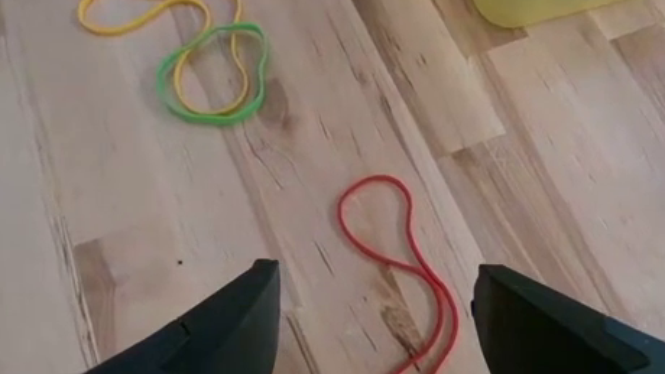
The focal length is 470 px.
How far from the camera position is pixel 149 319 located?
20.0 cm

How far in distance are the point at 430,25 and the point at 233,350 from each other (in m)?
0.236

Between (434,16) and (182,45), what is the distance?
14.0 centimetres

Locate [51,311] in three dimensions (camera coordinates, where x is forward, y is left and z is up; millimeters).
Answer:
(199, 120, -53)

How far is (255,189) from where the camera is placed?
0.734ft

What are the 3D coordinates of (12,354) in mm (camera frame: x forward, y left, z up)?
(192, 132, -69)

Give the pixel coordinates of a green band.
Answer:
[214, 72]

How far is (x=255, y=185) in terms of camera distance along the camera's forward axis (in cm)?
22.5

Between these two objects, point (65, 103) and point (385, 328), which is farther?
point (65, 103)

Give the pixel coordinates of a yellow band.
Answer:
(156, 7)

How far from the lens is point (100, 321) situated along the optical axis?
199mm

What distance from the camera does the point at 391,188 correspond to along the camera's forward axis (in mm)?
228

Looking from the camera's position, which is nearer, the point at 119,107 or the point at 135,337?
the point at 135,337

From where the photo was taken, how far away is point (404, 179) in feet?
0.754

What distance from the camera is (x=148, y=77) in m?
0.243

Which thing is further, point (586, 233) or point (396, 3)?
point (396, 3)

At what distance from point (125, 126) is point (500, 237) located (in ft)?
0.625

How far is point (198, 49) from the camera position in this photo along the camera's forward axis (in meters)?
0.250

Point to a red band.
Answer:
(432, 279)

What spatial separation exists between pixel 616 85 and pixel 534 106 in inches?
2.03
